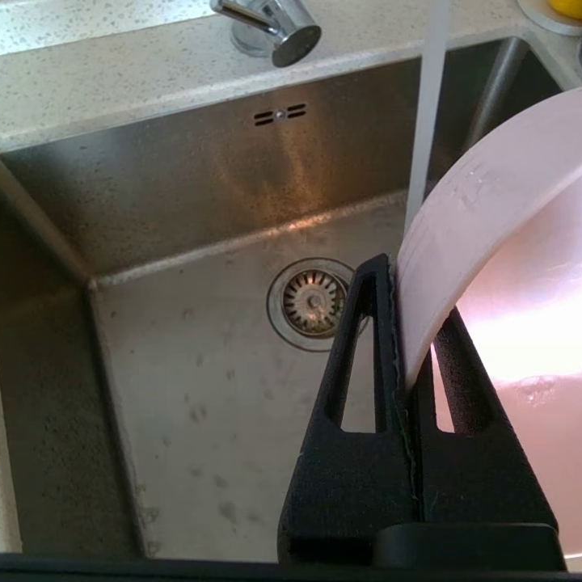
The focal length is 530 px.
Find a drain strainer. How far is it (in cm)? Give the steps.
Location: (312, 281)
Edge pixels: (291, 343), (320, 258)
Size in the image = √((320 − 291)² + (343 − 258)²) = 90 px
Physical size ≈ 10.1 cm
Distance from the camera = focal length × physical size ÷ size in the image = 530 × 10.1 ÷ 90 = 59.5 cm
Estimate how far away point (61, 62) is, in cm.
44.4
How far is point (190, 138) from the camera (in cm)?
45.0
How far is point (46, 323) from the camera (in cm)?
43.2
